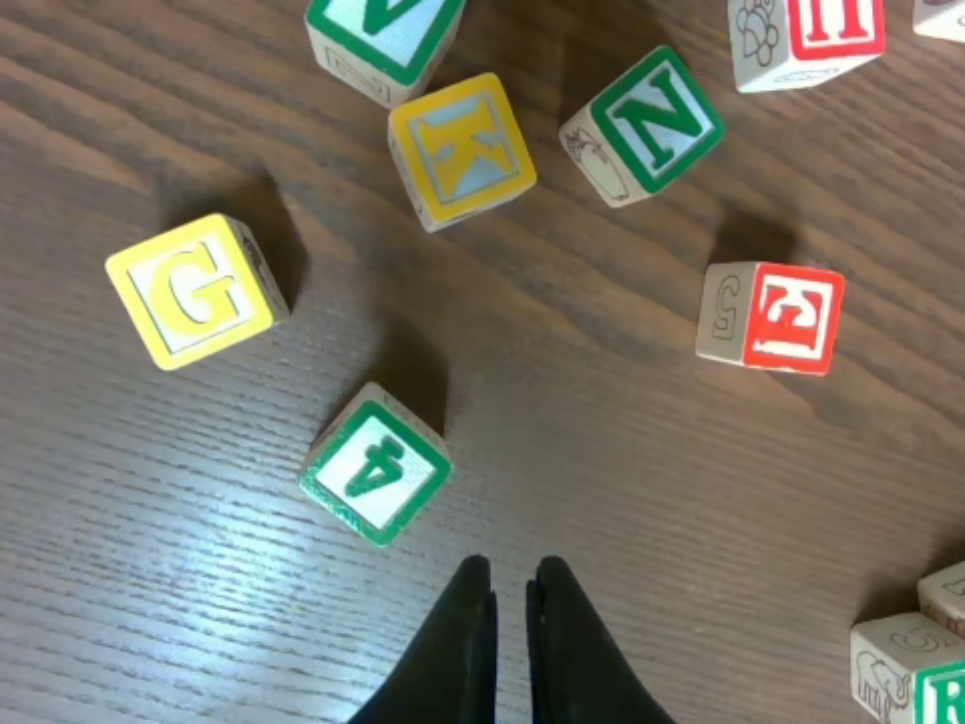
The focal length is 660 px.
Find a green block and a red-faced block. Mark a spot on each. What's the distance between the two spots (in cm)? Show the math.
Green block: at (656, 119), depth ≈ 17.3 cm
Red-faced block: at (773, 302), depth ≈ 18.5 cm
Difference in the image plane ≈ 6.0 cm
Depth difference = 18.5 − 17.3 = 1.2 cm
Total distance = √(difference in the image plane² + depth difference²) = √(6.0² + 1.2²) = 6.1 cm
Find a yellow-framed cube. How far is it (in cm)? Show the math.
Pixel: (196, 288)
Edge pixels: (170, 232), (225, 346)
Span in the image = √((225 − 170)² + (346 − 232)²) = 127 px
Physical span ≈ 3.0 cm
Depth = focal length × physical span ÷ span in the image = 660 × 3.0 ÷ 127 = 15.6 cm
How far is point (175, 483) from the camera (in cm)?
19.0
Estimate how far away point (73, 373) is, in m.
0.18
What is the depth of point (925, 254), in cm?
22.7
